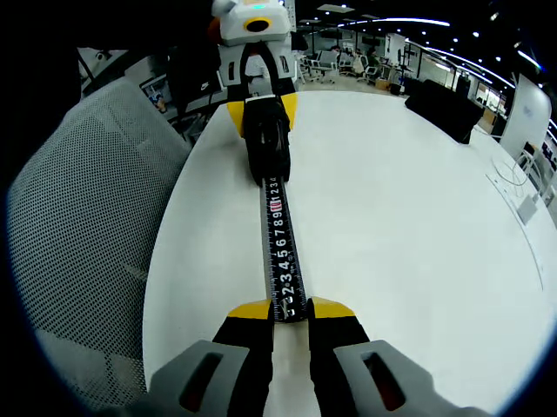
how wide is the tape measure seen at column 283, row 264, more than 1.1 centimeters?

Yes.

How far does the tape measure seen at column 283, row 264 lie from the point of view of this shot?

Close to 13.6 centimeters.

